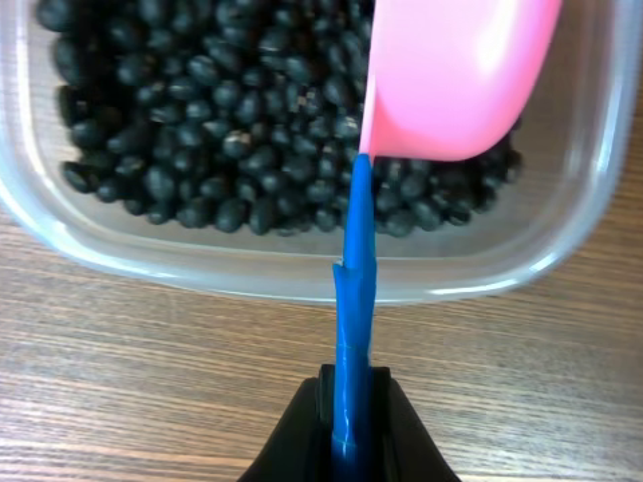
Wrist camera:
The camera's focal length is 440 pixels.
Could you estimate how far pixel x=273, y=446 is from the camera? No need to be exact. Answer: approx. 7 centimetres
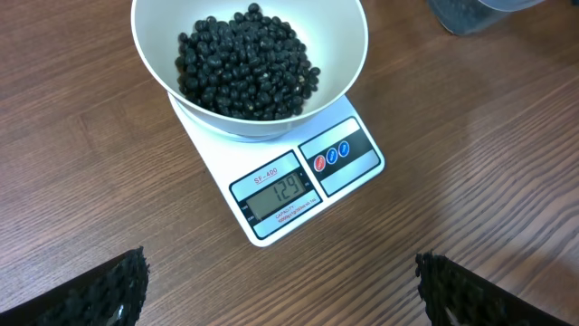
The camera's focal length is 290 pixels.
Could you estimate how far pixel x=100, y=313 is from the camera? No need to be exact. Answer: approx. 7 centimetres
